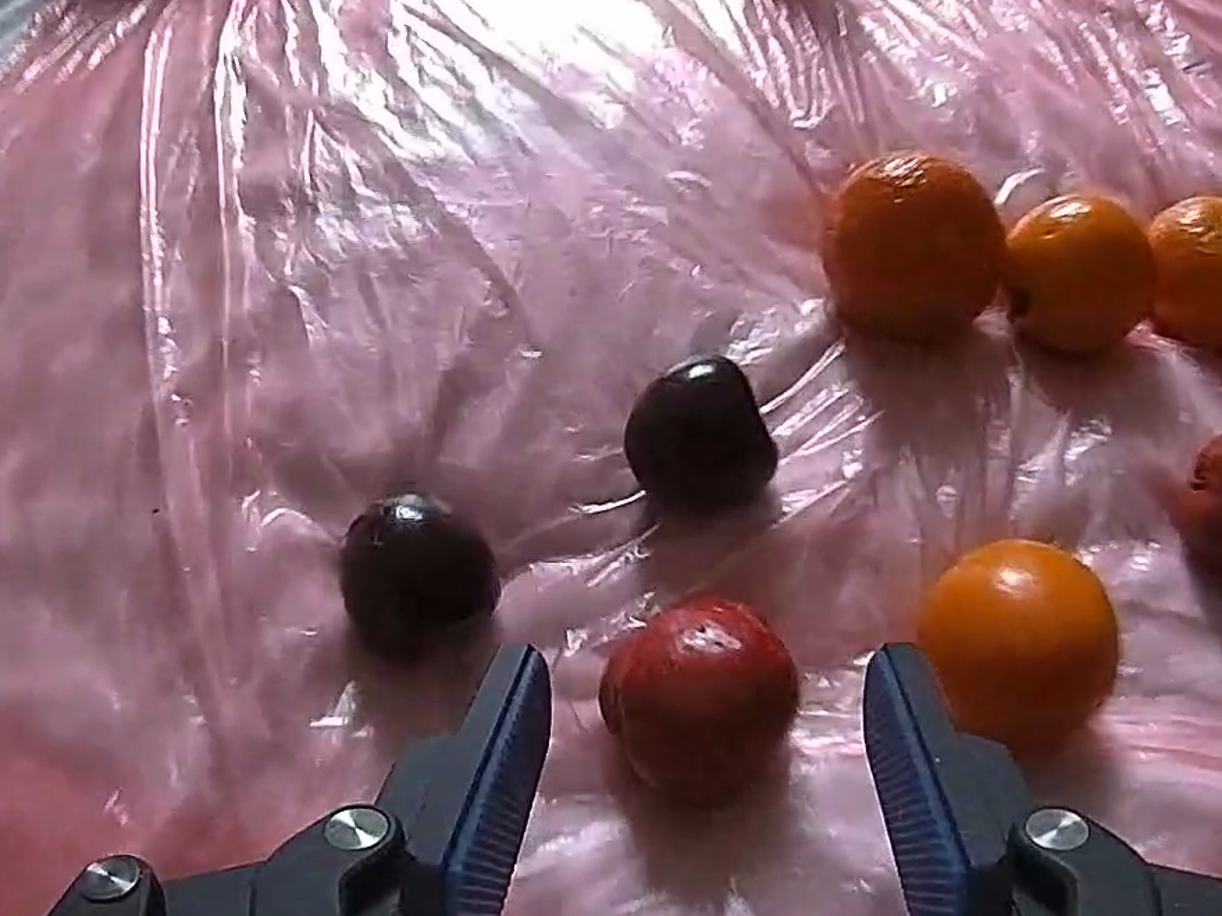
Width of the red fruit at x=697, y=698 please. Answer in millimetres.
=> 32 millimetres or so.
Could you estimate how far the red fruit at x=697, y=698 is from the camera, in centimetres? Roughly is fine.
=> 13 centimetres or so.
